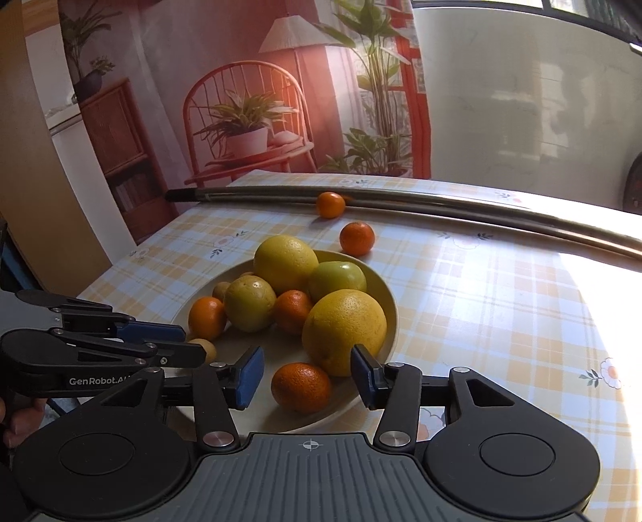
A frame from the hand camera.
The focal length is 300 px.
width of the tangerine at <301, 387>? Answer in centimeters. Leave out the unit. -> 3.8
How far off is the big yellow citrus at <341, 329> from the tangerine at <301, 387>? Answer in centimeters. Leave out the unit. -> 4.2
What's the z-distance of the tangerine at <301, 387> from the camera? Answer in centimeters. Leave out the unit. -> 17.1
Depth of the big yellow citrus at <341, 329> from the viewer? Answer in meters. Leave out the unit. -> 0.177
